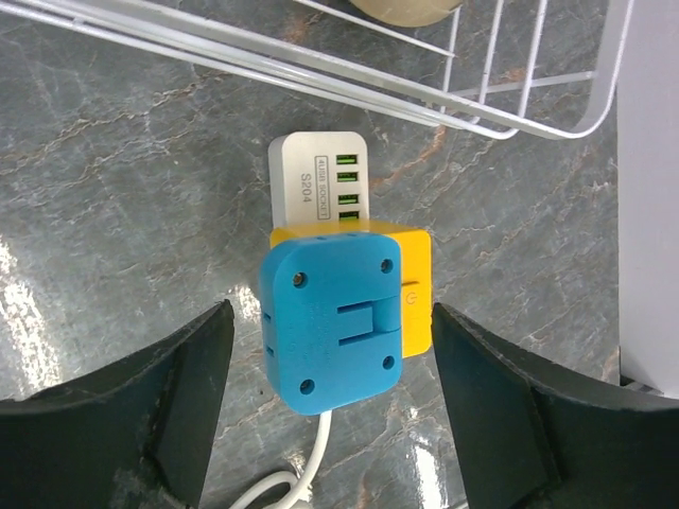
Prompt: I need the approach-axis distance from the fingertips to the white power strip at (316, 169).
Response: 9.7 centimetres from the fingertips.

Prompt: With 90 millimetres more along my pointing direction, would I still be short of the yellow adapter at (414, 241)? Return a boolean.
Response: false

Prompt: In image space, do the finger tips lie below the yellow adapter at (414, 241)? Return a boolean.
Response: True.

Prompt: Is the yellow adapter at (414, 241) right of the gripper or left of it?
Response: Right, that's it.

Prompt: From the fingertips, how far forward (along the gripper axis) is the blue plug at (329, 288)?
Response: Something like 0.7 centimetres.

